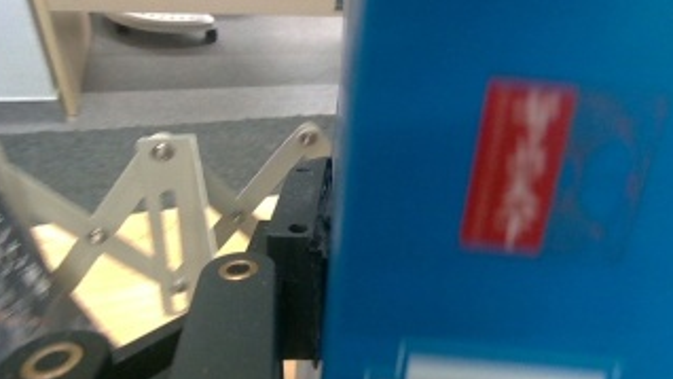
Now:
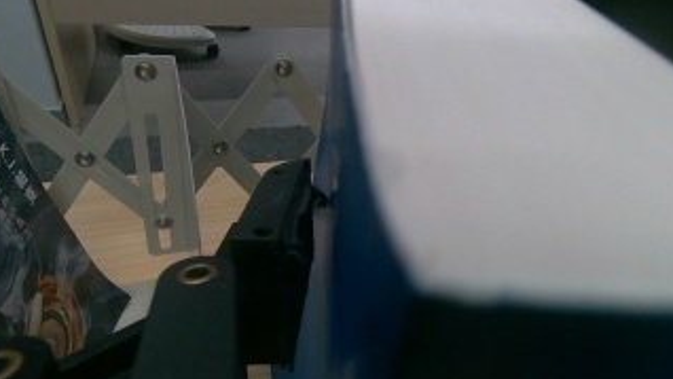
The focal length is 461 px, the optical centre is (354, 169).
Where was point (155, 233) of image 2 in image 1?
[170, 297]
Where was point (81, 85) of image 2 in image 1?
[77, 72]
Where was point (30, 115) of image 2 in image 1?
[39, 200]
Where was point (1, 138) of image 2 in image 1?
[11, 237]
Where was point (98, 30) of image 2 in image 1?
[94, 15]
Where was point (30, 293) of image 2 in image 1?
out of view
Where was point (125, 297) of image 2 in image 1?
hidden
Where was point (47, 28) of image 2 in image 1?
[41, 17]
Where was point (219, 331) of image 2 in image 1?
on the gripper
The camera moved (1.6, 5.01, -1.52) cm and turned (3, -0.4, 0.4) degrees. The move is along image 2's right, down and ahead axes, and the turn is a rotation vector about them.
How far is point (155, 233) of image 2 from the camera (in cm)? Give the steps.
Match in image 1: (170, 297)
Lens distortion: small
With the camera's turn undone = (170, 297) rotated by (-3, 0.4, -0.4) degrees = (172, 324)
Disparity in y = 324 - 233 = 91 px
Pixels from centre = 324 - 169 = 155 px
Depth = (focal length × move down - pixels from centre × move ahead) / disparity = (461 × 5.01 - 155 × (-1.52)) / 91 = (2309.61 - (-235.6)) / 91 = 2545.21 / 91 = 28.0 cm
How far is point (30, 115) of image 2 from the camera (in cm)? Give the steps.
Match in image 1: (39, 200)
Lens distortion: small
With the camera's turn undone = (39, 200) rotated by (-3, 0.4, -0.4) degrees = (42, 226)
Disparity in y = 226 - 115 = 111 px
Pixels from centre = 226 - 169 = 57 px
Depth = (focal length × move down - pixels from centre × move ahead) / disparity = (461 × 5.01 - 57 × (-1.52)) / 111 = (2309.61 - (-86.64)) / 111 = 2396.25 / 111 = 21.6 cm
